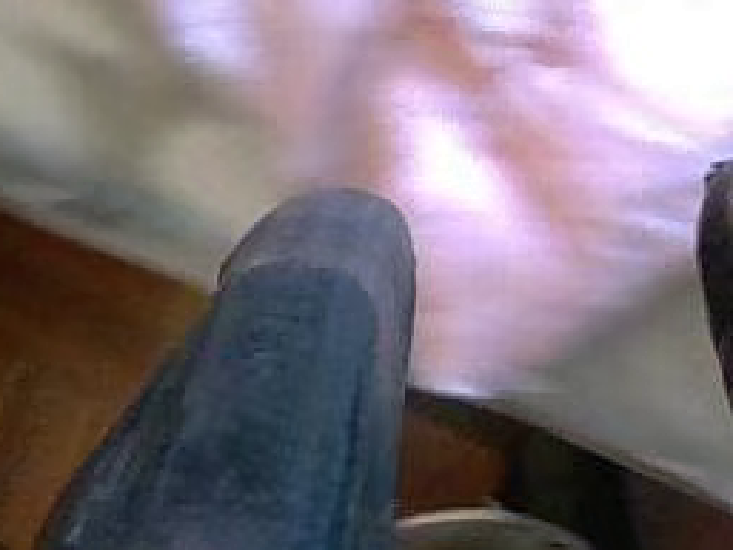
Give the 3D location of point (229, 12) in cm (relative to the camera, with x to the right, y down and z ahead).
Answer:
(-2.7, -5.3, 23.7)

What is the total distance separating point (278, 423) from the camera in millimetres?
63

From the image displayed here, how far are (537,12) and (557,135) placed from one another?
0.023 metres

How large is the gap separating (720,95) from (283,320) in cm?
15.6

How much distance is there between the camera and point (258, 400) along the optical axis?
0.065 meters

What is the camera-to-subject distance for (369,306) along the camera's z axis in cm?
7.4

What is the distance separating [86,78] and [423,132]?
0.091 metres

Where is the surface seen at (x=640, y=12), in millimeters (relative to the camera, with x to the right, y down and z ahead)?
(50, -48, 206)

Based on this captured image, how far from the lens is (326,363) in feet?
0.221

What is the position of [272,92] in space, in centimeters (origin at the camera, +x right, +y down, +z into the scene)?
(-1.9, -3.8, 24.7)

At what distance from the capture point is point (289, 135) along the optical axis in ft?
0.809

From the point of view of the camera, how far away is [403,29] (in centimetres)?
22.5

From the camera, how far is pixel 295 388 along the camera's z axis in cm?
6.5

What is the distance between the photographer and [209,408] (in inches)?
2.53

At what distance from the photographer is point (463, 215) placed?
0.752 ft
